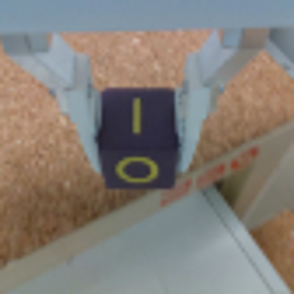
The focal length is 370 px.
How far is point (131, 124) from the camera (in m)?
0.171
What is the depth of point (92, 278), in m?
0.296
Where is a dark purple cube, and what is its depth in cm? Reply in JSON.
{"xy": [138, 141], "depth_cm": 16.7}
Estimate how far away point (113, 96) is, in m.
0.177
